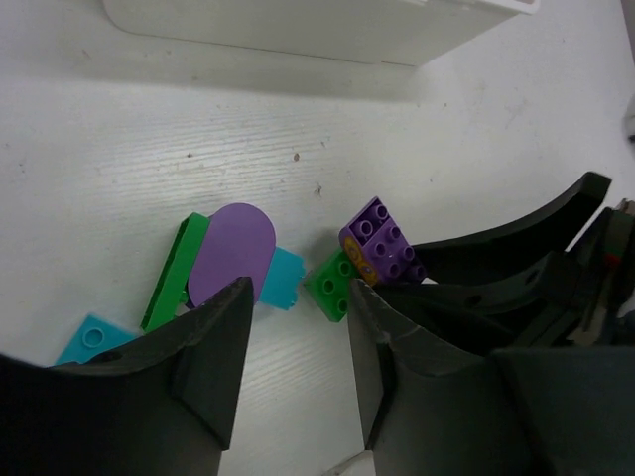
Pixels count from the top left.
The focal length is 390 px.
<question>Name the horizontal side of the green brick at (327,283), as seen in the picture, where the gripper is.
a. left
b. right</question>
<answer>a</answer>
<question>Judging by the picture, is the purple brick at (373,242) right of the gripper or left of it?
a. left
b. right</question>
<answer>b</answer>
